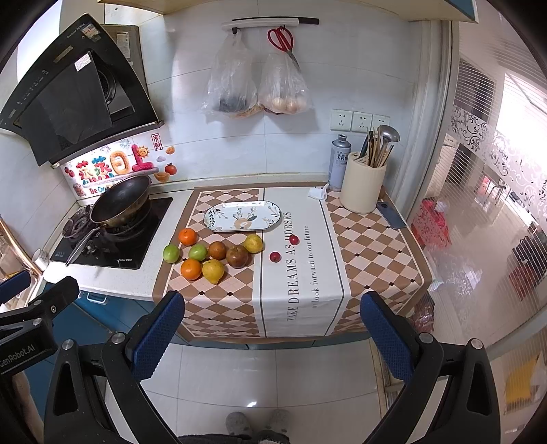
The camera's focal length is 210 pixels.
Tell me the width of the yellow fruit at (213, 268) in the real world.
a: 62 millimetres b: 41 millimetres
a: 62 millimetres
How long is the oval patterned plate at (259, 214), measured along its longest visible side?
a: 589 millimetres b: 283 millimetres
b: 283 millimetres
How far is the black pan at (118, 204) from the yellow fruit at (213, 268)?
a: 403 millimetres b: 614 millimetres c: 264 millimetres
b: 614 millimetres
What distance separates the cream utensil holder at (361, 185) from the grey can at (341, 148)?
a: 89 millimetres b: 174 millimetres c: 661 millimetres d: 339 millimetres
b: 174 millimetres
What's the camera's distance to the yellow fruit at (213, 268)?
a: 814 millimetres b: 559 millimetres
b: 559 millimetres
